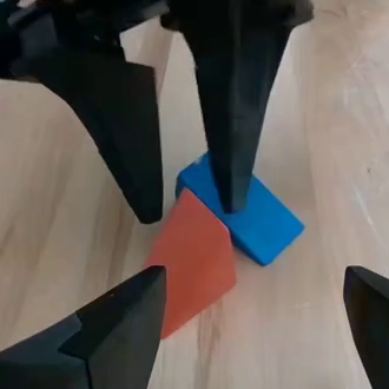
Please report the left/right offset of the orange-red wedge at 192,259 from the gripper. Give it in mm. 21 millimeters left
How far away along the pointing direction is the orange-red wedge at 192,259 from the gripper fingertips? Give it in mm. 36 millimeters
